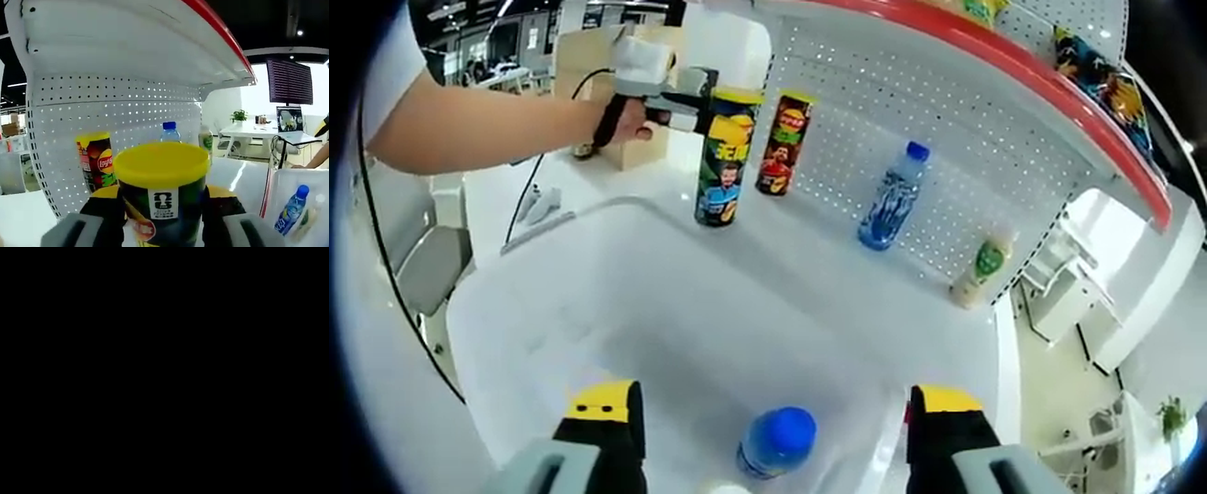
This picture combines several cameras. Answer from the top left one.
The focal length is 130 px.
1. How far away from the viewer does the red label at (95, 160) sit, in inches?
I'd say 7.7 inches.
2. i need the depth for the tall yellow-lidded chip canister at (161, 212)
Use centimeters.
6.5 centimeters, roughly.
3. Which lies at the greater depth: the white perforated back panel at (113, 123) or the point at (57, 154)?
The white perforated back panel at (113, 123) is the more distant one.
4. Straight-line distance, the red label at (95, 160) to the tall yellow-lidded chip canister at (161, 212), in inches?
Around 6.8 inches, point to point.
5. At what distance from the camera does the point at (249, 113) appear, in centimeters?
It's about 383.1 centimeters away.
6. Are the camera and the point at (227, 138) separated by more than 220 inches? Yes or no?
No.
